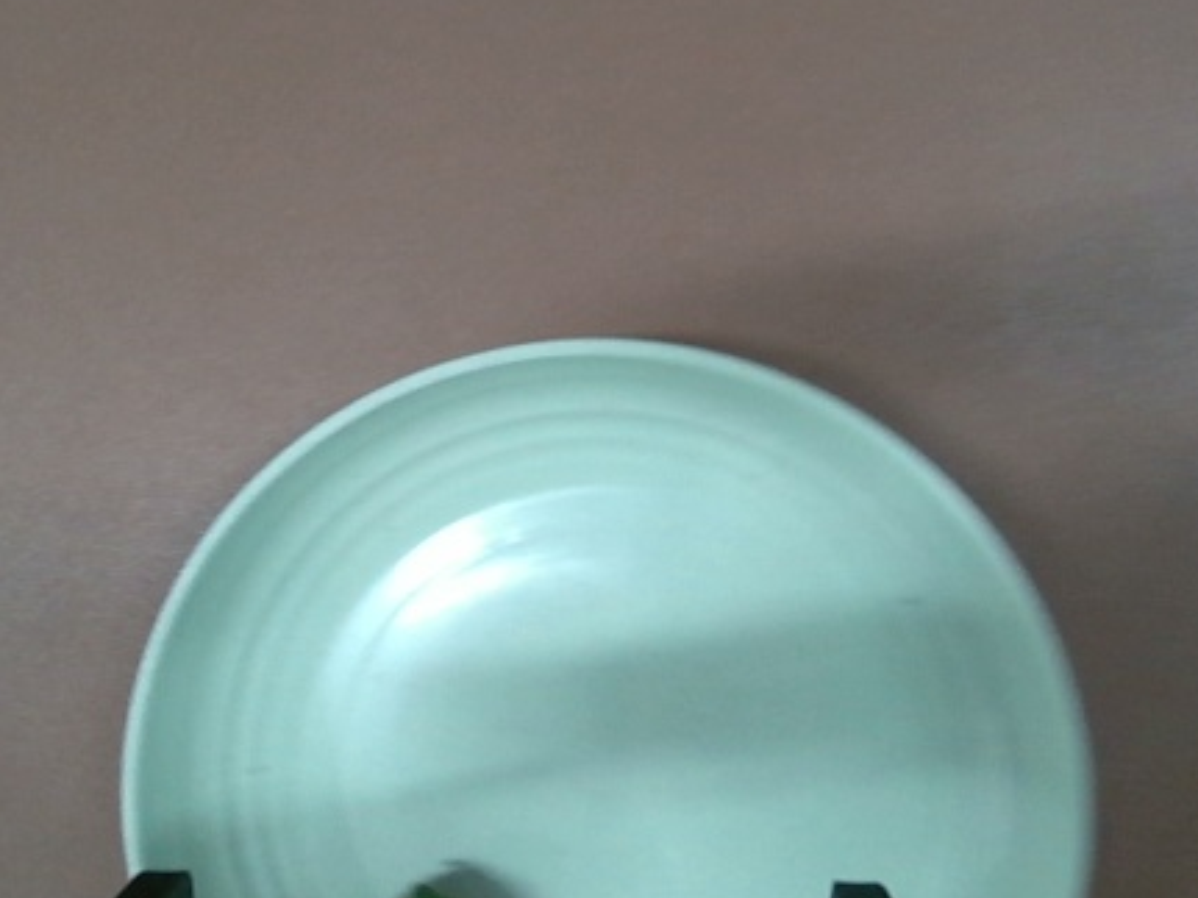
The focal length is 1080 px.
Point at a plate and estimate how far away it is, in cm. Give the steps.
Location: (660, 635)
Endpoints: (123, 765), (1088, 765)
Apparent size = 1088 - 123 = 965 px
Actual size: about 19.7 cm
Distance from the camera = focal length * actual size / apparent size = 1080 * 19.7 / 965 = 22.0 cm
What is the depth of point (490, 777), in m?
0.244
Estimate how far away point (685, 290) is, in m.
0.235
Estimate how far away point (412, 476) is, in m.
0.229
